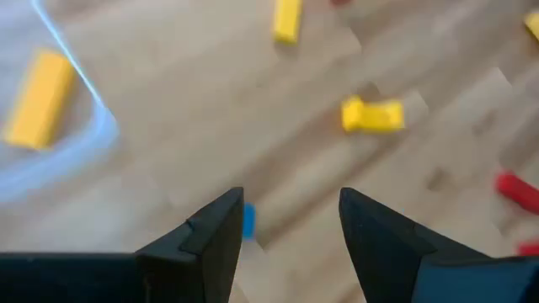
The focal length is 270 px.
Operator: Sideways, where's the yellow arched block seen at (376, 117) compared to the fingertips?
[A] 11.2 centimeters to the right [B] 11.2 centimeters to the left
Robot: A
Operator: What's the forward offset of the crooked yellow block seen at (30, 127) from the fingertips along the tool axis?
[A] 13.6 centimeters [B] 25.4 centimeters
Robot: A
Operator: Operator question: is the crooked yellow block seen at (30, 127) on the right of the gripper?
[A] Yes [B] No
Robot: B
